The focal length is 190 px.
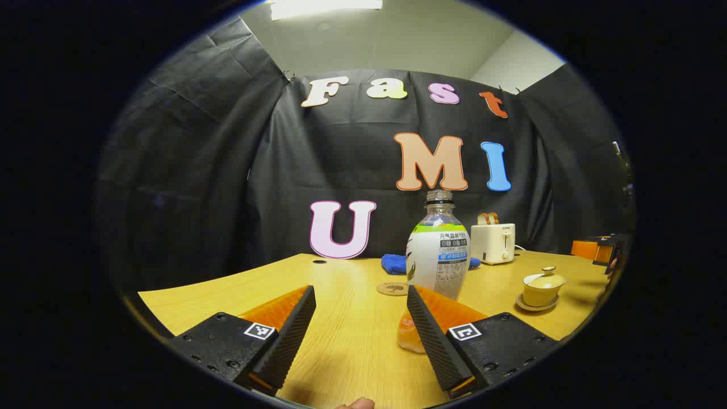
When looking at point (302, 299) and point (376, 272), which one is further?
point (376, 272)

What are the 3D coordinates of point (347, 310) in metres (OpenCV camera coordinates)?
(-0.026, 0.195, 0.260)

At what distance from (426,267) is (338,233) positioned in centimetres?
67.0

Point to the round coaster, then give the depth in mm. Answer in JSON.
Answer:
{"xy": [392, 288], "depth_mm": 371}

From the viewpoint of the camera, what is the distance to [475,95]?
821 mm

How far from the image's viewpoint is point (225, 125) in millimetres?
575

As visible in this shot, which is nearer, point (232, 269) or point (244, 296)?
point (244, 296)

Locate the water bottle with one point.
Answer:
[439, 250]

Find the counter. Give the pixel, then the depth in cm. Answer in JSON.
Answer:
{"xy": [352, 335], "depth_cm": 17.8}

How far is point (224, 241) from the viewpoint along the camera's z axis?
607 mm

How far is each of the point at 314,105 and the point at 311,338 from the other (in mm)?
1108

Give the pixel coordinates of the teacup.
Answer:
(543, 286)

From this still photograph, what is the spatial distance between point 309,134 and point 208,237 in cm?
74.0

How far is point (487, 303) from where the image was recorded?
230mm

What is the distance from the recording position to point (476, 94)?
821mm

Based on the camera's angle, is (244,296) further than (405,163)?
No

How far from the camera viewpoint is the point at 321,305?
274 millimetres

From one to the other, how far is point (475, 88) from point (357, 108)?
0.915 m

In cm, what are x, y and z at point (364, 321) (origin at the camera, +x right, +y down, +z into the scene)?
(0.3, 19.0, 22.0)

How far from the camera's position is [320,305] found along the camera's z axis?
10.87 inches

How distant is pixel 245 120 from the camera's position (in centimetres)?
67.4
